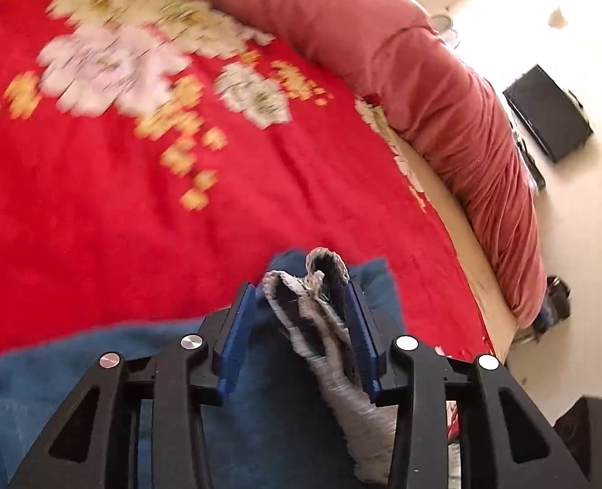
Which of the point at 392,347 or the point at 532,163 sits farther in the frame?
the point at 532,163

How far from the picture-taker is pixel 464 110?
0.561 metres

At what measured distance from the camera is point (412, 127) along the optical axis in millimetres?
639

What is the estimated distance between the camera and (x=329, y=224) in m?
0.279

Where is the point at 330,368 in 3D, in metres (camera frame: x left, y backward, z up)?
(-0.016, -0.137, -0.065)

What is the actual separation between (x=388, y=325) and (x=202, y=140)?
0.203 metres

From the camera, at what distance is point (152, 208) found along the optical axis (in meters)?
0.160

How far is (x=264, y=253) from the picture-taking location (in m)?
0.204

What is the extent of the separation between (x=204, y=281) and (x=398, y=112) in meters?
0.633

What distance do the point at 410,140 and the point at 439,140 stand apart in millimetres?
82

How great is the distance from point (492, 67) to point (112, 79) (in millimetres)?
3181

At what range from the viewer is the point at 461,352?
334mm

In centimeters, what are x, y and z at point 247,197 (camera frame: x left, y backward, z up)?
(4.3, -21.9, 3.7)

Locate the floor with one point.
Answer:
(581, 14)

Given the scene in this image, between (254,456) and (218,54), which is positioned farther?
(218,54)

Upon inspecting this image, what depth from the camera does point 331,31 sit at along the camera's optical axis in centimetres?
41.0

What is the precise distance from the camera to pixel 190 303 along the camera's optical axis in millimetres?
151

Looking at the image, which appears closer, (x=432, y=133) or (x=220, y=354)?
(x=220, y=354)
